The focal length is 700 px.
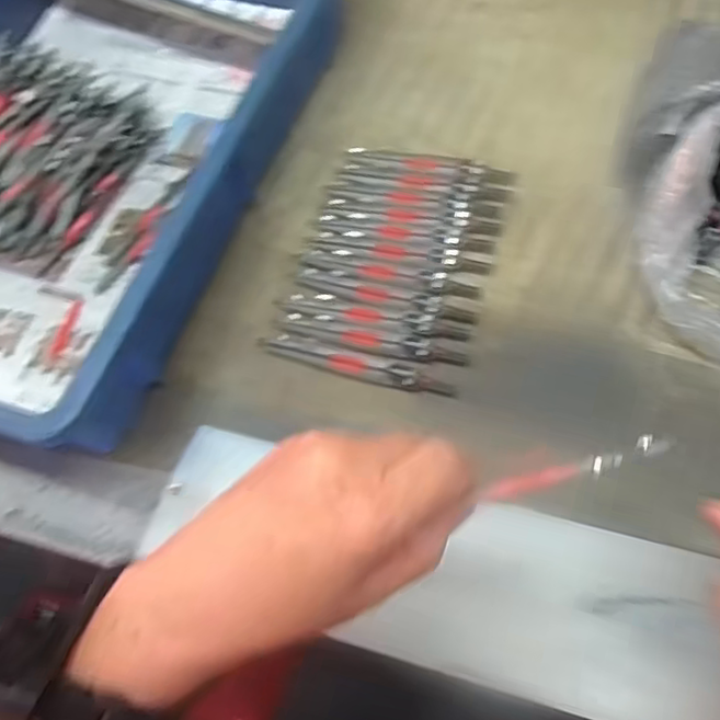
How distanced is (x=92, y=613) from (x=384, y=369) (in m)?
0.230

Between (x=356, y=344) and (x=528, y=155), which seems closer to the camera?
(x=356, y=344)

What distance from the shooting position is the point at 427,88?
54.7 cm

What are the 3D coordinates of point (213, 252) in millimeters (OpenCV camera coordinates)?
(-95, -72, 483)

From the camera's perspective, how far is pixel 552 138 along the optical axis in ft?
1.679

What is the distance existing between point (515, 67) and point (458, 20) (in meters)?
0.071

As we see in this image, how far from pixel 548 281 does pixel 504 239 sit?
1.69 inches

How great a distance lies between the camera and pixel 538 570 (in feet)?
1.197

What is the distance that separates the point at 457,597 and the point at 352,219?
0.872 feet

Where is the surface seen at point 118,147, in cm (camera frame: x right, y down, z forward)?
(-17.2, -15.5, 53.6)

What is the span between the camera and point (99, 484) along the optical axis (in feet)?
1.444

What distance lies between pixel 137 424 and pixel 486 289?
0.238 meters

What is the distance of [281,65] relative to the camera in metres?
0.483

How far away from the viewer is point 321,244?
1.625 ft

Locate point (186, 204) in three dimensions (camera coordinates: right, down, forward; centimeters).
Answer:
(-9.9, -9.1, 42.7)

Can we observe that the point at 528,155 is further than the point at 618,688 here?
Yes

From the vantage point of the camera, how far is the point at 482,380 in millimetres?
429

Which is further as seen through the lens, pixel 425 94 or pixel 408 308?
pixel 425 94

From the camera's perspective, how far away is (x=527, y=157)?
50.9 centimetres

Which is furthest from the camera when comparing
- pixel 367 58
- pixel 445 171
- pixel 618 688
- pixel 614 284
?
pixel 367 58

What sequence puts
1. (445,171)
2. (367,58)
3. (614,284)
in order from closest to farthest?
(614,284)
(445,171)
(367,58)

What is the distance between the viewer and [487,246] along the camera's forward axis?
1.543 feet

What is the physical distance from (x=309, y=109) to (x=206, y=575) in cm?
41.7
